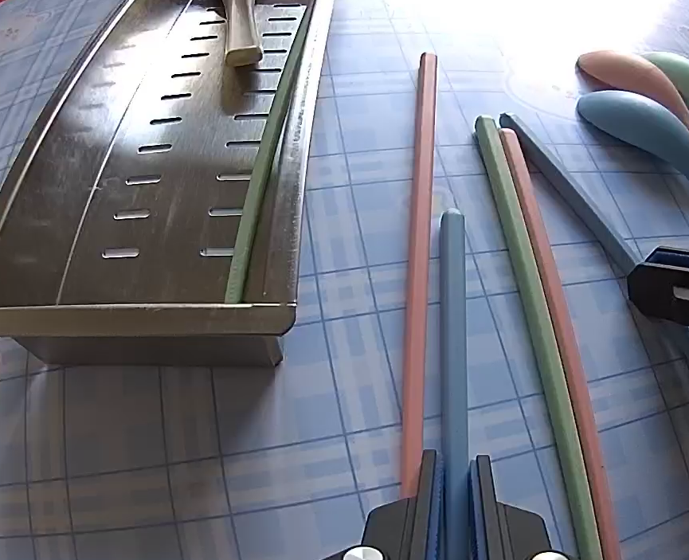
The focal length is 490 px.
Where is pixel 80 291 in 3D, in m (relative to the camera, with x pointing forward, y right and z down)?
(0.150, -0.091, 0.001)

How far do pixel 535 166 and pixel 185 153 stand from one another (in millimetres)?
136

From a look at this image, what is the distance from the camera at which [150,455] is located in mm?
125

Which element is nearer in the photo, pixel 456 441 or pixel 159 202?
pixel 456 441

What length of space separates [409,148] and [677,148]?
0.387ft

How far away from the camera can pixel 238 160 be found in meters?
0.177

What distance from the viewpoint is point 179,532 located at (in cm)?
11.4

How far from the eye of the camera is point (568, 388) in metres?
0.132

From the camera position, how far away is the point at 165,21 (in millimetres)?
219

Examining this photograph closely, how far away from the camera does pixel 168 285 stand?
151mm

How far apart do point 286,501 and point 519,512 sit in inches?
2.45

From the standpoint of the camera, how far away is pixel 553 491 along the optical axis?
119mm

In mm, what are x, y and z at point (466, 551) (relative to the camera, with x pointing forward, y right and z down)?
(110, 29, 70)

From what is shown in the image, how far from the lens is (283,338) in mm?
142

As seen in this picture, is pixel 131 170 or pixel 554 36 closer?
pixel 131 170

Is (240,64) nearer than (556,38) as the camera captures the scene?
Yes

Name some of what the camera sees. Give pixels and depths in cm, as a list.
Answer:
- steel tray (118,327): 10.1 cm
- blue checked cloth (95,491): 11.9 cm
- pink chopstick (417,213): 16.3 cm
- blue chopstick (451,323): 14.5 cm
- grey spoon (240,5): 22.4 cm
- green chopstick (258,194): 16.4 cm

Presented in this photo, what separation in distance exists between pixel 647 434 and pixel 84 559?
6.88 inches
